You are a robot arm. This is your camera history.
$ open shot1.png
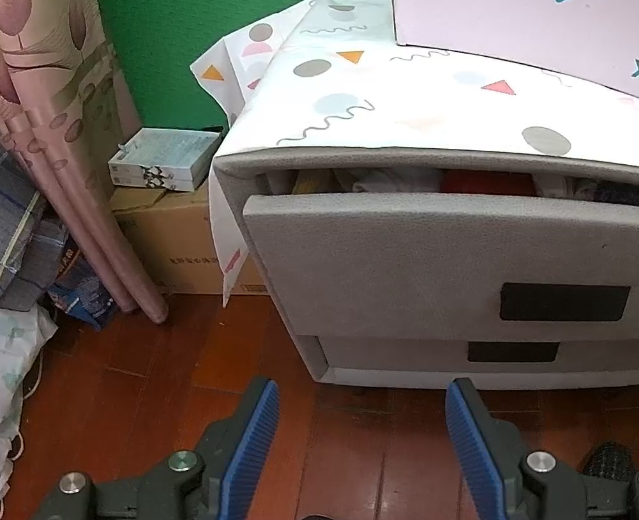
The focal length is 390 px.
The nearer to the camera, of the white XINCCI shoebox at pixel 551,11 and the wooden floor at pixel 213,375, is the white XINCCI shoebox.
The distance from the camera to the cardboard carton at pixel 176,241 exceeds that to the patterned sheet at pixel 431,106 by 411 mm.
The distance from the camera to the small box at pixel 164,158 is 630 mm.
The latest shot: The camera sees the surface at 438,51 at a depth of 294 mm.
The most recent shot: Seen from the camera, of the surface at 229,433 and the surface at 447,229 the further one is the surface at 447,229.
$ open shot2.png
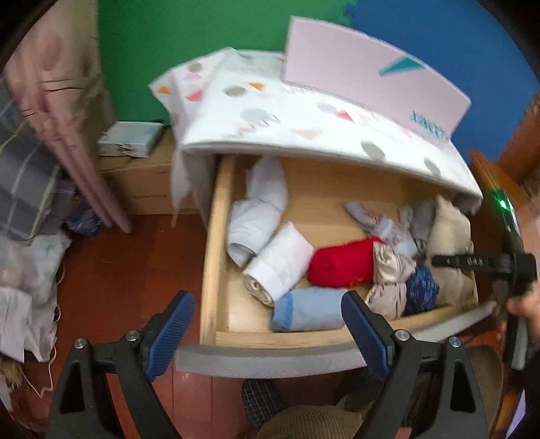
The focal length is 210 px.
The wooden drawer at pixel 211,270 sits 210 mm from the camera.
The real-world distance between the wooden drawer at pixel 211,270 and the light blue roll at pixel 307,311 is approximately 116 mm.
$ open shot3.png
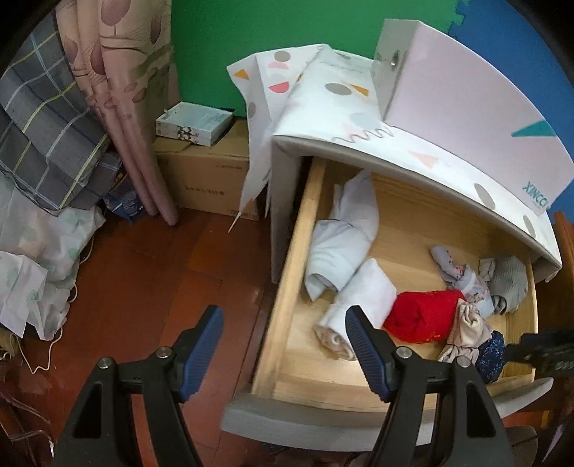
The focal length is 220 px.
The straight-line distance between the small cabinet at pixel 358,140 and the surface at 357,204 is 98 mm.
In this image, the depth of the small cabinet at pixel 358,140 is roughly 154 mm.
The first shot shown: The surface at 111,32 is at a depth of 556 mm.
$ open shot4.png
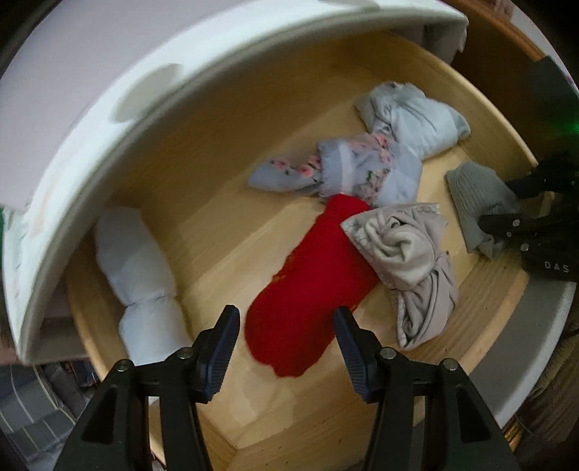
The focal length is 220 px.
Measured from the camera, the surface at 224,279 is 187 mm away.
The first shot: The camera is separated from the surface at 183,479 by 69 mm.
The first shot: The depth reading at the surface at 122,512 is 63 mm.
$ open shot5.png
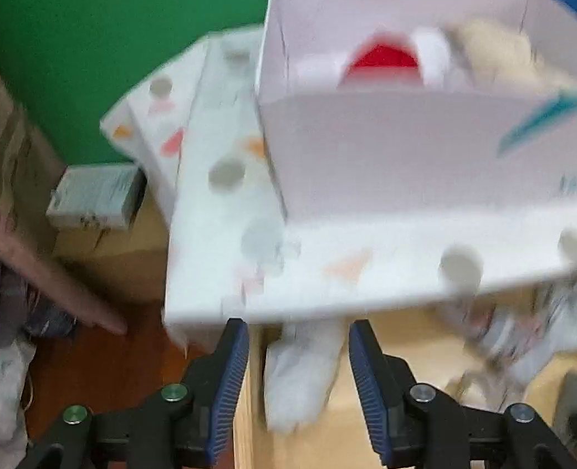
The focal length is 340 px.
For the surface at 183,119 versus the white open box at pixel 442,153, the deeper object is the surface at 183,119.
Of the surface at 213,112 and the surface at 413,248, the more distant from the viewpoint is the surface at 213,112.
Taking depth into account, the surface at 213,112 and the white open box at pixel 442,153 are 227 mm apart.
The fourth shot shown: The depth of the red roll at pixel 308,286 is 130 mm.
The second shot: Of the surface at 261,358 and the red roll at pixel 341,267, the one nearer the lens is the surface at 261,358.
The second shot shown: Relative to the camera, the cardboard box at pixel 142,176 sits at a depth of 466 mm.
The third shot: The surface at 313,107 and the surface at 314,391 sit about 236 mm from each other.
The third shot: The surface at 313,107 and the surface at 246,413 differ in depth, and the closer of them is the surface at 246,413.
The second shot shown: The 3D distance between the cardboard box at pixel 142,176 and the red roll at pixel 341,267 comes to 516 mm.
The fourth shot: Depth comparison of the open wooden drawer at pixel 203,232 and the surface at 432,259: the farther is the open wooden drawer at pixel 203,232.
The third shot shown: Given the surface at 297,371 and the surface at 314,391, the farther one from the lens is the surface at 297,371.
